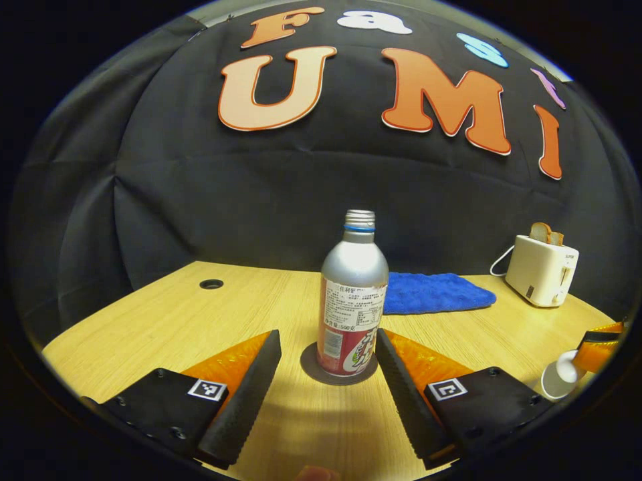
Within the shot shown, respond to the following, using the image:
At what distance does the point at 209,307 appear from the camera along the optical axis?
0.318 m

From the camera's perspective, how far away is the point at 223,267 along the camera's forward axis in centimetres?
51.2

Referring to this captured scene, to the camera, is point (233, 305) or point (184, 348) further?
point (233, 305)

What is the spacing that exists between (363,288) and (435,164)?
0.430 m

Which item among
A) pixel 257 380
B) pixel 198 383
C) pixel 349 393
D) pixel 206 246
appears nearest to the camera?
pixel 198 383

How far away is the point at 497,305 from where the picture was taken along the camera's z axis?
31.5cm

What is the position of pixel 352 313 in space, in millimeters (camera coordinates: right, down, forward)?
(26, 69, 166)

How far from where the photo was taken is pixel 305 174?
0.452 metres

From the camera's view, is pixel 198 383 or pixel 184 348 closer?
pixel 198 383

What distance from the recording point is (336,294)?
0.168m

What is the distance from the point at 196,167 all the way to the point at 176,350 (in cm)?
47.3

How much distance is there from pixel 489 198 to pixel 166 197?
87.1 centimetres

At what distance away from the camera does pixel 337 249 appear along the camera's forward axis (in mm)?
177

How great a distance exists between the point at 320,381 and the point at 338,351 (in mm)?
53

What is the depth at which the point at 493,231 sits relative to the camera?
1.476 feet

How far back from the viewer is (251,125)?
0.418 m

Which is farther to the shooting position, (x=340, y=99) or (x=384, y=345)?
(x=340, y=99)

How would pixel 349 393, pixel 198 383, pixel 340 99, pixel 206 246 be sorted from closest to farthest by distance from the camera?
pixel 198 383 < pixel 349 393 < pixel 340 99 < pixel 206 246

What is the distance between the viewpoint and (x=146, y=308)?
26.5 cm

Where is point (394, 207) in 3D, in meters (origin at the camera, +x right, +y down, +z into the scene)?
(0.169, -0.087, 0.464)

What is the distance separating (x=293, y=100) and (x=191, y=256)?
53.4cm

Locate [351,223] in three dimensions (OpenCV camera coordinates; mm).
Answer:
(25, -16, 171)

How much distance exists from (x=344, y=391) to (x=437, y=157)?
53.5 cm
